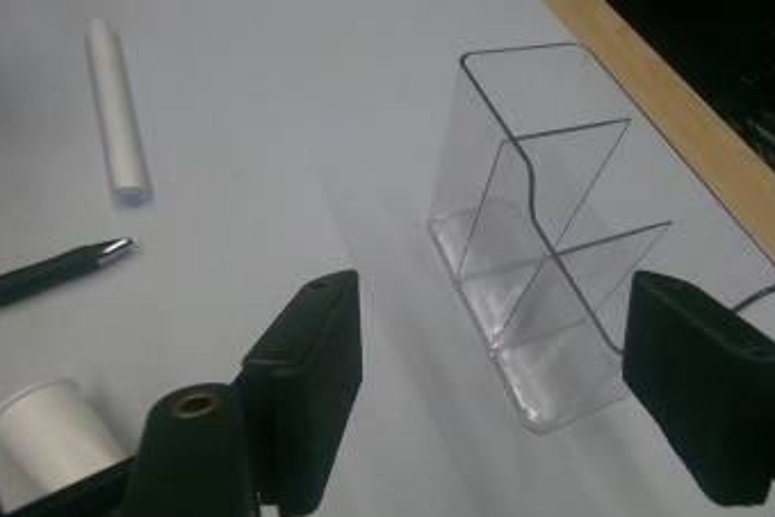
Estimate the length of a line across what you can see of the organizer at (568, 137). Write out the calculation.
True size ≈ 11.7 cm
Edges: (453, 288), (664, 141)
Apparent size = sqrt((664 - 453)^2 + (288 - 141)^2) = 257 px
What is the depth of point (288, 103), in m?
0.306
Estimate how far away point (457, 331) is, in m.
0.239
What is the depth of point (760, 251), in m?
0.161
